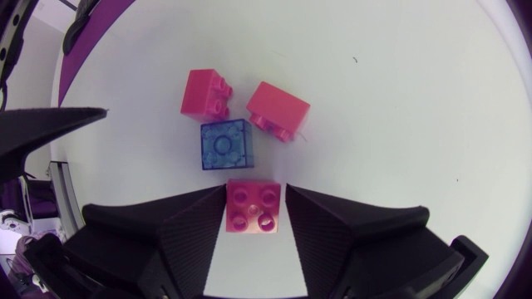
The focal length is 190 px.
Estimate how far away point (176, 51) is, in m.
0.161
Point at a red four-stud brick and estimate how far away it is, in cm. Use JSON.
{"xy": [253, 207], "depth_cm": 12.9}
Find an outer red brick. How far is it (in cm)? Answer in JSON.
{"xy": [204, 94], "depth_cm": 11.2}
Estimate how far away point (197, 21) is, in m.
0.163
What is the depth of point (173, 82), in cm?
15.6
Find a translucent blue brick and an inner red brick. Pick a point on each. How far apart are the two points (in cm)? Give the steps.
Translucent blue brick: pixel (224, 143), depth ≈ 11.8 cm
Inner red brick: pixel (278, 110), depth ≈ 10.2 cm
Gap across the image ≈ 3.7 cm
Depth gap = 11.8 − 10.2 = 1.6 cm
Distance = √(gap across the image² + depth gap²) = √(3.7² + 1.6²) = 4.0 cm
